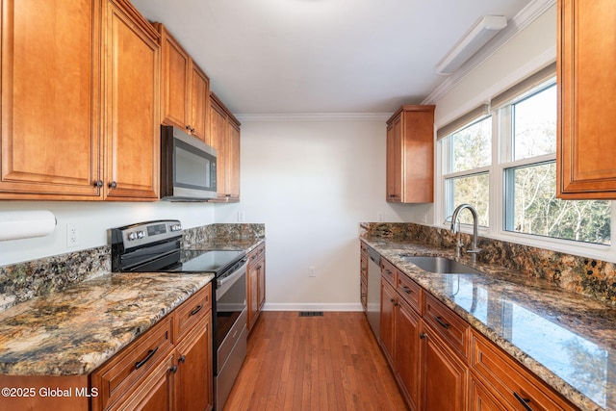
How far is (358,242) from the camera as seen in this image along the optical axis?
3398mm

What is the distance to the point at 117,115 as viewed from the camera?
4.04 feet

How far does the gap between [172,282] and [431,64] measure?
2.45m

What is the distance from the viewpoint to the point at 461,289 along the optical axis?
1.29m

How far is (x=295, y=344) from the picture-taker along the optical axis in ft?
8.41

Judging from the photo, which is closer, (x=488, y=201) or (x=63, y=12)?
(x=63, y=12)

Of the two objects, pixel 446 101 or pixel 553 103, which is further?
pixel 446 101

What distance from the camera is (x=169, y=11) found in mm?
1547

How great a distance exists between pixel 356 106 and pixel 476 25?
1.51 metres

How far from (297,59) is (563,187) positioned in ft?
6.03

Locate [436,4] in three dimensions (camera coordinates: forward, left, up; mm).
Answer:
(1484, -732, 1145)

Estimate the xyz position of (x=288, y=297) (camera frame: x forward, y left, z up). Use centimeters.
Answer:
(339, 26, -120)

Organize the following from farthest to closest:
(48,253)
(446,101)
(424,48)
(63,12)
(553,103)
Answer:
(446,101), (424,48), (553,103), (48,253), (63,12)

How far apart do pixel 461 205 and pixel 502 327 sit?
1.19 m

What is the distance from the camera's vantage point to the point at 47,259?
47.0 inches

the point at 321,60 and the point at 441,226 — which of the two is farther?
the point at 441,226

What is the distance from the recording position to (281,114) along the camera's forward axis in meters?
3.34

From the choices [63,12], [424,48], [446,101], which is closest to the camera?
[63,12]

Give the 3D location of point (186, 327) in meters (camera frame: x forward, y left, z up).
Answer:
(1.28, 0.60, -0.60)

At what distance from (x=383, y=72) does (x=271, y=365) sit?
271 cm

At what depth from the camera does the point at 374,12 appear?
1.55 meters

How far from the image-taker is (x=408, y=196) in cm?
283

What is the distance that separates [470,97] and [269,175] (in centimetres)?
228
